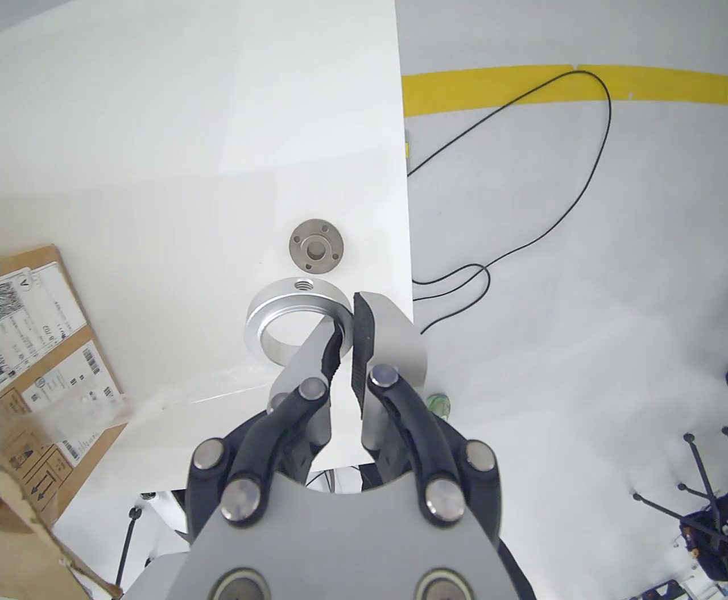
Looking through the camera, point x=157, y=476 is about 0.42 m away.
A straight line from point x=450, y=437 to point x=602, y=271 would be 1.32 m long.
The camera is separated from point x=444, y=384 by 1.12 m.
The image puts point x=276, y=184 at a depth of 0.26 m.
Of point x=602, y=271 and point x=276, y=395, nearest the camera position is point x=276, y=395.
